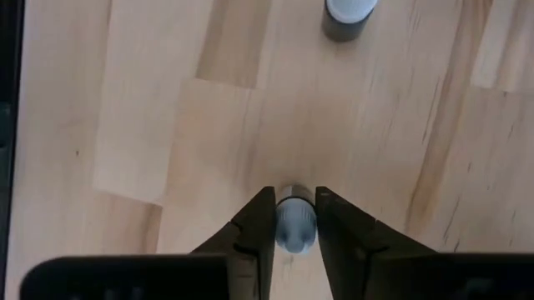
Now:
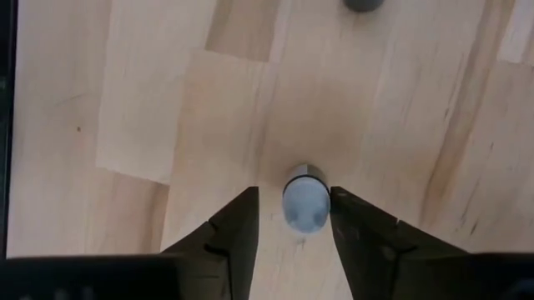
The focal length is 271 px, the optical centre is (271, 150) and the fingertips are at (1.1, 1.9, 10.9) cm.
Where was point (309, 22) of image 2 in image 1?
[293, 50]
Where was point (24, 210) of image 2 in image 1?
[24, 231]
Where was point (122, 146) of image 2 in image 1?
[118, 168]
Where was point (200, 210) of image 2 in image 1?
[192, 231]
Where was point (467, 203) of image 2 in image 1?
[449, 220]
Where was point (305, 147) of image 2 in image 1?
[293, 164]
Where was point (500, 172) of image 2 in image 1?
[479, 191]
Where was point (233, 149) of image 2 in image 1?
[223, 169]
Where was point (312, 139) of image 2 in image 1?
[299, 158]
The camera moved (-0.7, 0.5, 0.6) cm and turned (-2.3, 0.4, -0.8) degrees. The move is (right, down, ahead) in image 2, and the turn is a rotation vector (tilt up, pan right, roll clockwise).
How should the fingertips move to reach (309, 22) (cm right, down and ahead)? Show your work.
In image 1: (293, 50)
Lens distortion: small
Corrected for the turn = (293, 50) rotated by (2.3, -0.4, 0.8) degrees = (293, 38)
Shift in x = 293 - 309 = -16 px
Pixels from centre = 293 - 271 = 22 px
Depth = (focal length * move right - pixels from centre * move ahead) / shift = (271 * (-0.7) - 22 * 0.6) / (-16) = (-189.7 - 13.2) / (-16) = -202.9 / (-16) = 12.7 cm
Right of the camera = (x - centre x) * depth / focal length = (309 - 271) * 12.7 / 271 = 1.8 cm
Down from the camera = (y - centre y) * depth / focal length = (22 - 150) * 12.7 / 271 = -6.0 cm
From the fingertips = (right, down, depth) - fingertips = (1.8, -6.0, 12.7) - (1.1, 1.9, 10.9) = (0.7, -7.9, 1.8) cm
Would closing now pinch that exact spot? no
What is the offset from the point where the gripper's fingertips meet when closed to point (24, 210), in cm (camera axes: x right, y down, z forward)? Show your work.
In image 1: (24, 231)
Lens distortion: small
Corrected for the turn = (24, 231) rotated by (2.3, -0.4, 0.8) degrees = (22, 216)
Shift in y = 216 - 210 = 6 px, too small to triangulate
Estimated depth ≈ 15.2 cm
Right of the camera ≈ -14.0 cm
Down from the camera ≈ 3.4 cm
From the fingertips = (right, down, depth) - fingertips = (-14.0, 3.4, 15.2) - (1.1, 1.9, 10.9) = (-15.1, 1.5, 4.3) cm
Would closing now pinch that exact spot? no
